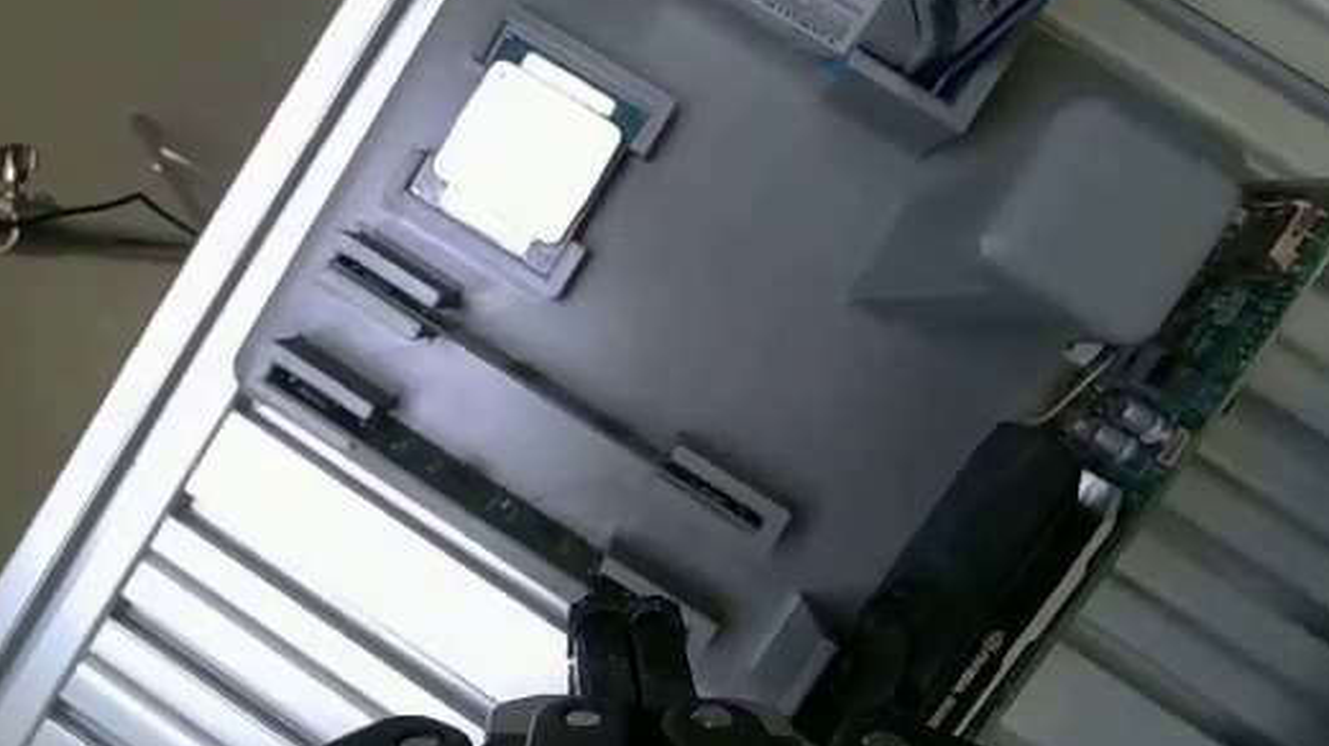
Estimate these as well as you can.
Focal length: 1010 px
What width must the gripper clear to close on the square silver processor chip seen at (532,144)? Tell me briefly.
Best guess: 42 mm.
